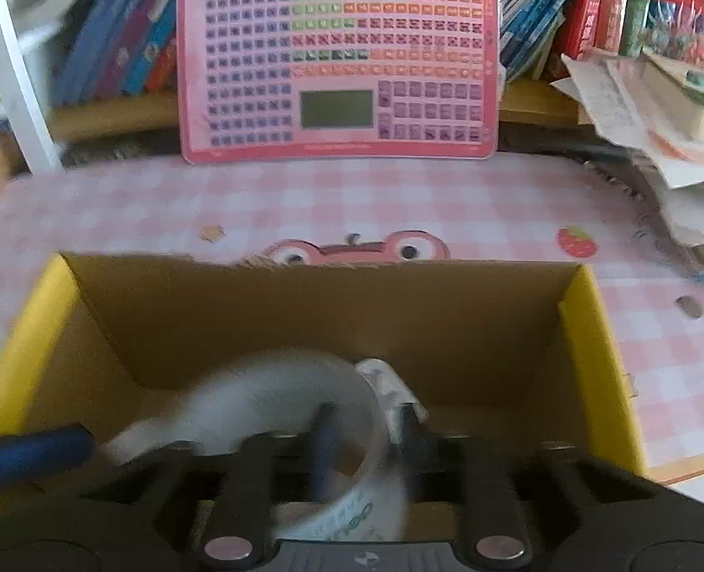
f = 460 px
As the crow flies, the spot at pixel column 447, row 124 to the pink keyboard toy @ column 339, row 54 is 5.0 in.
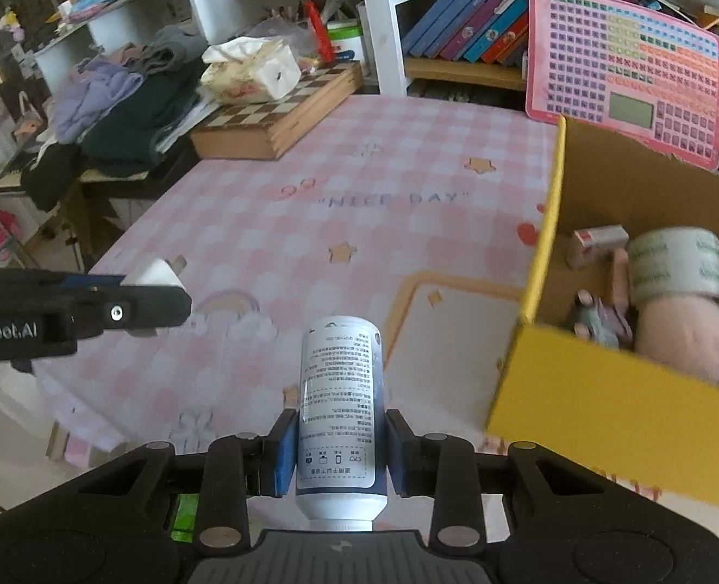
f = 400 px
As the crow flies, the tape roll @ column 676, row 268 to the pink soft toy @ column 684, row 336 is 2.0 in.
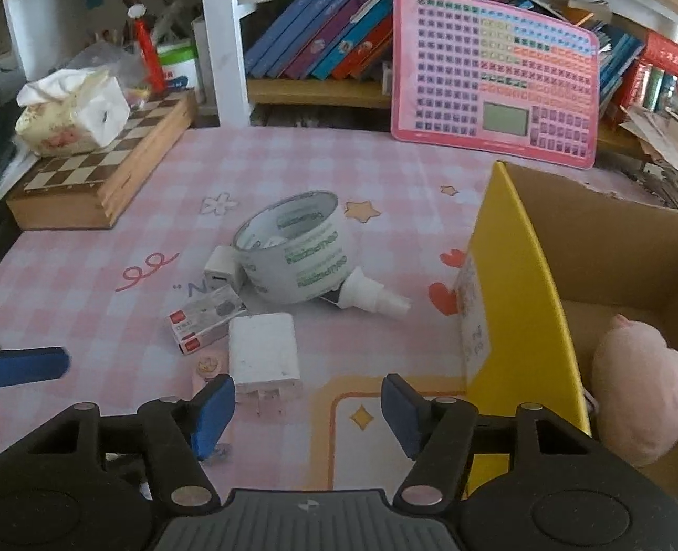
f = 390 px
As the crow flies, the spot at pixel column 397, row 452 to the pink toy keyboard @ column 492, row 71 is 18.9 in.
